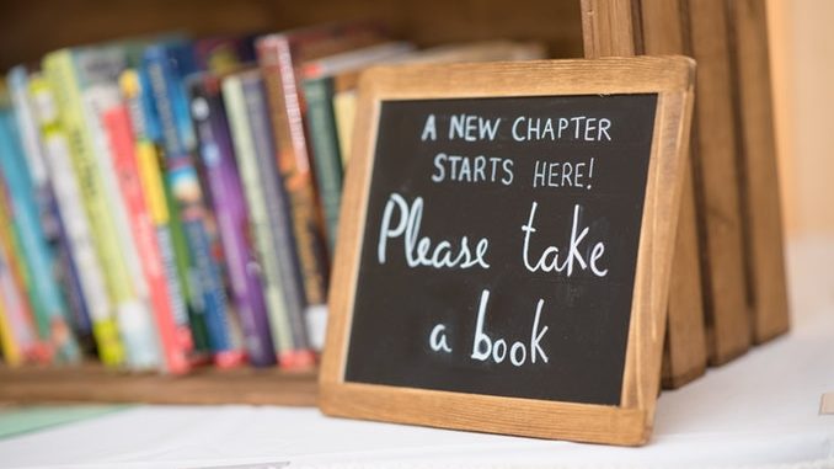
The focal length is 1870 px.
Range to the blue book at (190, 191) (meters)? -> 1.212 m.
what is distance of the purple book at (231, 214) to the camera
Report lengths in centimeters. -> 120.1 cm.
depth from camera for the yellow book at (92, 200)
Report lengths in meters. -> 1.243 m.
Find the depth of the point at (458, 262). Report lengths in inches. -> 41.6 in.
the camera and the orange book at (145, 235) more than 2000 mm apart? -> No.
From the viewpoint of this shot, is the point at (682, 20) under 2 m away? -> Yes.
